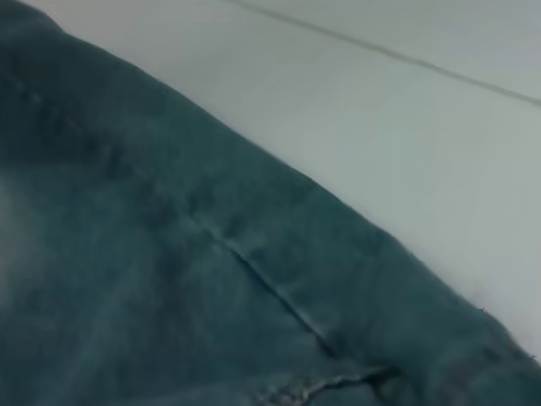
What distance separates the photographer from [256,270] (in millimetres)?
365

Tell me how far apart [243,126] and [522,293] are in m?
0.177

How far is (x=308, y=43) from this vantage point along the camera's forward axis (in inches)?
20.75

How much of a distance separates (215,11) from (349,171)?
193mm

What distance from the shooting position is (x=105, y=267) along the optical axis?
38.0 cm

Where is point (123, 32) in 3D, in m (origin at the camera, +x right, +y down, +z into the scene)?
(-0.090, -0.105, 0.568)

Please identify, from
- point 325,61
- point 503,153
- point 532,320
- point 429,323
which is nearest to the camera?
point 429,323

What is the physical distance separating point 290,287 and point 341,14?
0.808 ft

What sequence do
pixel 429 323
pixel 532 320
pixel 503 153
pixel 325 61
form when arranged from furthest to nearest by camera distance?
pixel 325 61 > pixel 503 153 > pixel 532 320 > pixel 429 323

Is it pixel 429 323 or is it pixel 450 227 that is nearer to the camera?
pixel 429 323

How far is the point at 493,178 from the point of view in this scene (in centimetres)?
41.0

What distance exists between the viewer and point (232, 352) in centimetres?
33.1

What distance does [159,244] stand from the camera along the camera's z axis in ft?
1.272

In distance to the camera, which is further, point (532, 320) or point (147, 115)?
point (147, 115)

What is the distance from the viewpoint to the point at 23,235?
40.4cm

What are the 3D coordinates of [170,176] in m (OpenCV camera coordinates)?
(-0.044, -0.012, 0.413)

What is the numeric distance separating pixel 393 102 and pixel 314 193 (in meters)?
0.105

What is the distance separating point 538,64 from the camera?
47.6cm

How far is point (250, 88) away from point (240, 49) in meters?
0.046

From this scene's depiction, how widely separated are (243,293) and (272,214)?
0.041 m

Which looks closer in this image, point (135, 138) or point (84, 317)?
point (84, 317)

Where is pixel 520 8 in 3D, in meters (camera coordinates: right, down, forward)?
(0.147, -0.115, 0.526)

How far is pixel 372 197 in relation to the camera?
0.411m
